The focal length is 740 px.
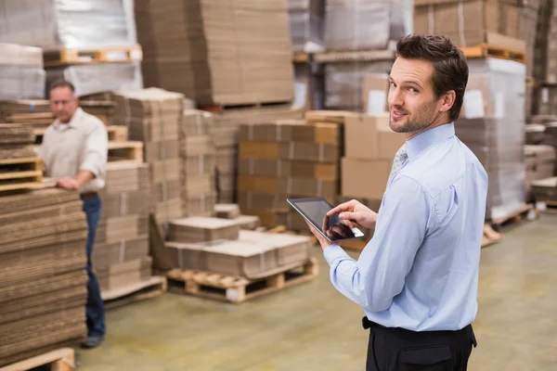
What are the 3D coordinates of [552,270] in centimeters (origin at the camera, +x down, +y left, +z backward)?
(85, -275, -748)

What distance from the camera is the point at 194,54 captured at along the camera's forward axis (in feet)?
30.0

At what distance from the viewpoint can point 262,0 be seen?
9688 mm

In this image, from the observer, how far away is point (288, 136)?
8.98 m

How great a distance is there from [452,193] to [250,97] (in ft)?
25.3

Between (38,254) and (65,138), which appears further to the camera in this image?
(65,138)

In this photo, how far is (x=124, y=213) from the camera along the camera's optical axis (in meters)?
6.48

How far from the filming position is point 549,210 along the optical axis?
36.0 ft

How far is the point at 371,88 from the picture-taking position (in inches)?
379

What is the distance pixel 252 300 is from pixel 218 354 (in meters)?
1.42

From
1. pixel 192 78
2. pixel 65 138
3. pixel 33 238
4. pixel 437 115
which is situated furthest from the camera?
pixel 192 78

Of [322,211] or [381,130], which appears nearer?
[322,211]

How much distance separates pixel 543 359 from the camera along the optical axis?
503 cm

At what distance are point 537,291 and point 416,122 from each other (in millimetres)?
5193

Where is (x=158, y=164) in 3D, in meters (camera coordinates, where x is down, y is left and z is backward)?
(-0.20, 1.15, -7.12)

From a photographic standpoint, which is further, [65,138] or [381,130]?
[381,130]

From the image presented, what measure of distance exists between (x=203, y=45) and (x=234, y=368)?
5.06 meters

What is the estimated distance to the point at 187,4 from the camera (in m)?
9.03

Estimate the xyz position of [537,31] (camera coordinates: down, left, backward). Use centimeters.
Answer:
(-287, -483, -1391)

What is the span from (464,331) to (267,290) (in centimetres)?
467

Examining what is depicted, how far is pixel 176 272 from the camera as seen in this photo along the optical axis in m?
6.98

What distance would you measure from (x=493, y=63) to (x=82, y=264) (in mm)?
5860

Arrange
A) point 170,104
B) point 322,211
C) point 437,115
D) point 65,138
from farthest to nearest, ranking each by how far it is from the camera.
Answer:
point 170,104
point 65,138
point 322,211
point 437,115
